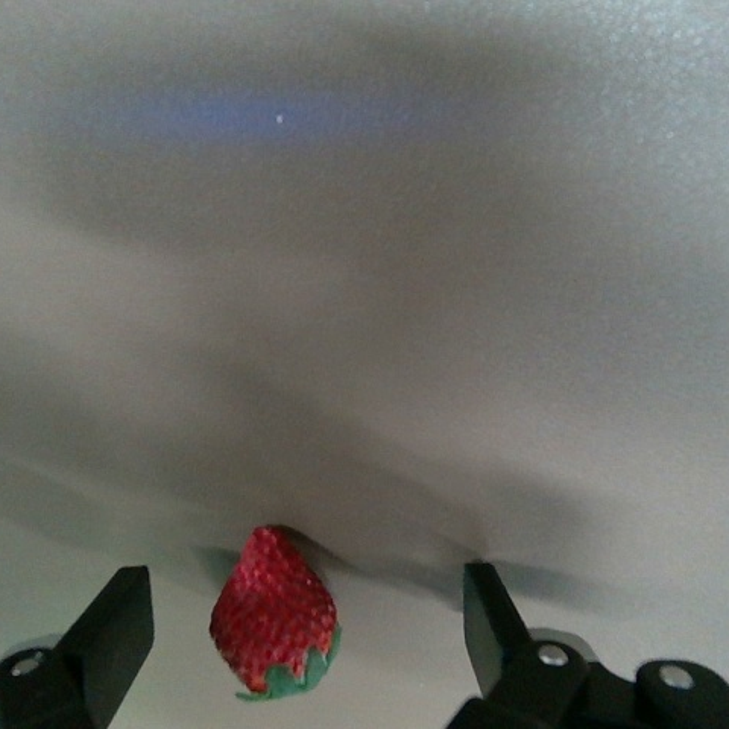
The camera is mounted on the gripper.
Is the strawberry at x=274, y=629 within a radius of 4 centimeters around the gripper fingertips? Yes.
